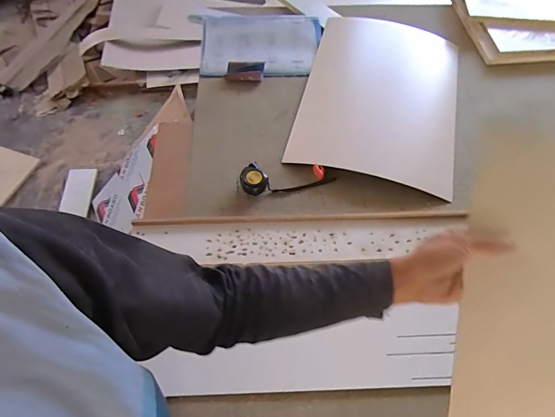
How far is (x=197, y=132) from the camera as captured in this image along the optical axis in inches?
34.14

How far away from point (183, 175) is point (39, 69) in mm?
2031

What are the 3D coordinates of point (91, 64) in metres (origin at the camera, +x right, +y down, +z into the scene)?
(-1.132, -0.873, 2.130)

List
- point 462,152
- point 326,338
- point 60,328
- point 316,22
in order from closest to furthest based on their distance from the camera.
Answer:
point 60,328 → point 326,338 → point 462,152 → point 316,22

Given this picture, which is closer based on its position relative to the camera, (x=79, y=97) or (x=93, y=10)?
(x=79, y=97)

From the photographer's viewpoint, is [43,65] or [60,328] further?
[43,65]

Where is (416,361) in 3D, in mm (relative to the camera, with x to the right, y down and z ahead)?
(247, 271, 622)

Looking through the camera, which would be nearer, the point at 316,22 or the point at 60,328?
the point at 60,328

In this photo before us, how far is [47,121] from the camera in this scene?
192.4 cm

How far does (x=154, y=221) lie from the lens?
0.74m

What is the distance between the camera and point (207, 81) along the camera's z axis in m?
0.96

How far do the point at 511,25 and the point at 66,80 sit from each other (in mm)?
2309

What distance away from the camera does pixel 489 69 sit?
0.98m

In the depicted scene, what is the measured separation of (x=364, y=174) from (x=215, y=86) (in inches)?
18.50

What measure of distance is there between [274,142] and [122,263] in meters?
0.61

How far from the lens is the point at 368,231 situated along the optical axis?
731 millimetres

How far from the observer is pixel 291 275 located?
1.380ft

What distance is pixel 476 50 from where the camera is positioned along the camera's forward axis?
99.0 cm

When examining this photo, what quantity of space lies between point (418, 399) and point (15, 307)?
61.3 cm

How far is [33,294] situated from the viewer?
0.671 ft

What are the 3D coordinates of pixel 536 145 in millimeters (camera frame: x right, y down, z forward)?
(488, -118, 661)

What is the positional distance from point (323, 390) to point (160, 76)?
1.89 meters

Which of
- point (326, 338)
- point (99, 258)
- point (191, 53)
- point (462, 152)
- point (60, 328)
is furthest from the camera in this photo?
point (191, 53)
